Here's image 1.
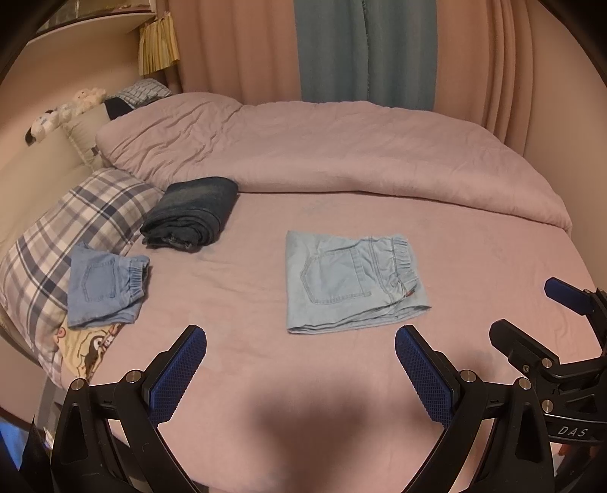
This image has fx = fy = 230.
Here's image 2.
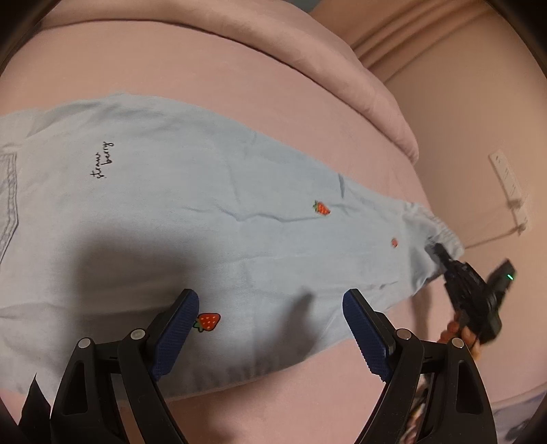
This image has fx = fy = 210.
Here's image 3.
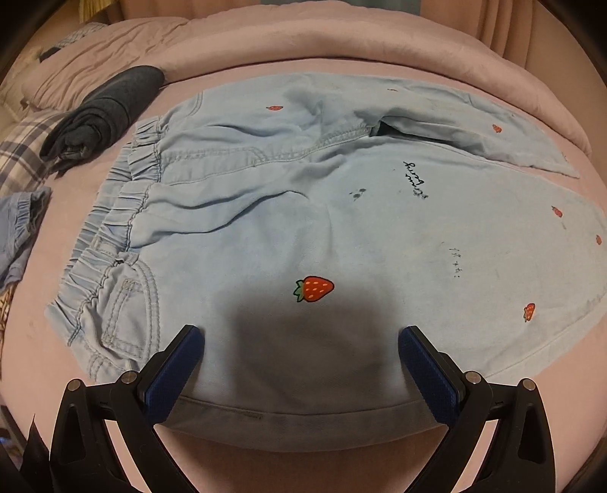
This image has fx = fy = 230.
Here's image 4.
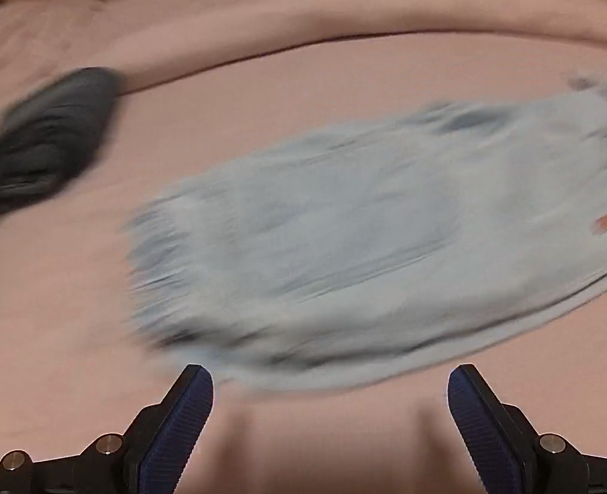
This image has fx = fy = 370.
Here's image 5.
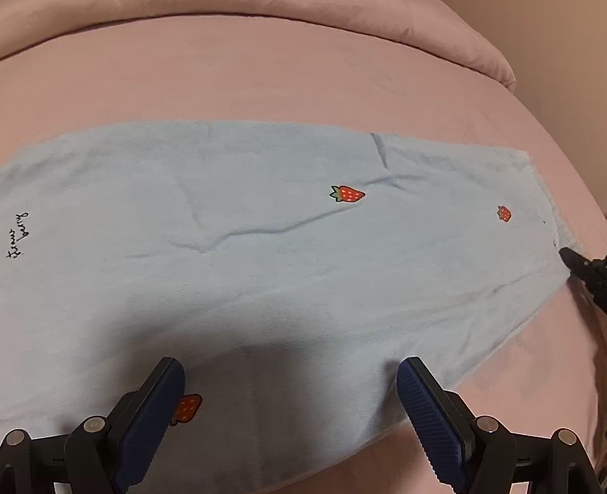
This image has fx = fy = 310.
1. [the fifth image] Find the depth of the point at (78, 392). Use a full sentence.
The camera's distance to the point at (78, 392) comes out to 80 mm.
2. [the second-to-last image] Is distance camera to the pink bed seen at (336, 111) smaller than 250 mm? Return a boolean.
false
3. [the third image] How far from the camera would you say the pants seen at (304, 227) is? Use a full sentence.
The pants seen at (304, 227) have a depth from the camera of 110 mm.
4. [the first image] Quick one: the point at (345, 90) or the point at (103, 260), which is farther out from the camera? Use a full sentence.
Between the point at (345, 90) and the point at (103, 260), the one that lies farther from the camera is the point at (345, 90).
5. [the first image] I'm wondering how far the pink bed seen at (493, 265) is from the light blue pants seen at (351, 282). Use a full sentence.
The distance of the light blue pants seen at (351, 282) from the pink bed seen at (493, 265) is about 300 mm.
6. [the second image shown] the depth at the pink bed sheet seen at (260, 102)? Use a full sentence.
From the lens, the pink bed sheet seen at (260, 102) is about 211 mm away.
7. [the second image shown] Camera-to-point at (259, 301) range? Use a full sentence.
The depth at the point at (259, 301) is 119 mm.
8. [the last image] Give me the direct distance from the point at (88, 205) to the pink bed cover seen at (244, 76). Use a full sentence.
The actual distance between the point at (88, 205) and the pink bed cover seen at (244, 76) is close to 167 mm.
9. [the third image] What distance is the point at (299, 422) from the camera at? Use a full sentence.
The depth at the point at (299, 422) is 74 mm.
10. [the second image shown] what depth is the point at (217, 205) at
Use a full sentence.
The z-distance from the camera to the point at (217, 205) is 125 mm.
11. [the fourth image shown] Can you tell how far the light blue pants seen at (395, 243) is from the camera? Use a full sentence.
Looking through the camera, the light blue pants seen at (395, 243) are about 186 mm away.
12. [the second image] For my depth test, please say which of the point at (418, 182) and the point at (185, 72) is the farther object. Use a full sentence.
Between the point at (418, 182) and the point at (185, 72), the object deeper in the scene is the point at (418, 182).
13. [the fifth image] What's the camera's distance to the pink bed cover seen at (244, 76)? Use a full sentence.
In camera coordinates, the pink bed cover seen at (244, 76) has a depth of 223 mm.
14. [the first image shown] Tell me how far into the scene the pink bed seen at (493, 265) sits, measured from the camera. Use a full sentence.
Looking through the camera, the pink bed seen at (493, 265) is about 337 mm away.
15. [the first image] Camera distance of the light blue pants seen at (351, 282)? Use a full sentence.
From where the picture was taken, the light blue pants seen at (351, 282) are about 345 mm away.
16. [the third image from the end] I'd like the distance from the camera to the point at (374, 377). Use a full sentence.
The picture puts the point at (374, 377) at a depth of 81 mm.
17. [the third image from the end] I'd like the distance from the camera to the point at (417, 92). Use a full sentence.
The depth of the point at (417, 92) is 207 mm.
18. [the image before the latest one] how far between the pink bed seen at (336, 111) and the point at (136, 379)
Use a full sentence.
The vector from the pink bed seen at (336, 111) to the point at (136, 379) has a length of 272 mm.
